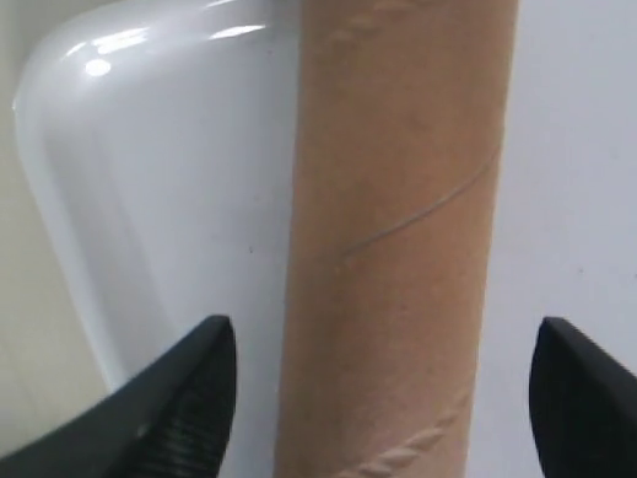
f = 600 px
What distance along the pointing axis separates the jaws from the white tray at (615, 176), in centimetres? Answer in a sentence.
The white tray at (615, 176) lies ahead of the gripper tips, along the gripper axis, by 6.4 centimeters.
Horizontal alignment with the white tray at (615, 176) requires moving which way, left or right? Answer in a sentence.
With the gripper as reference, the white tray at (615, 176) sits to the right.
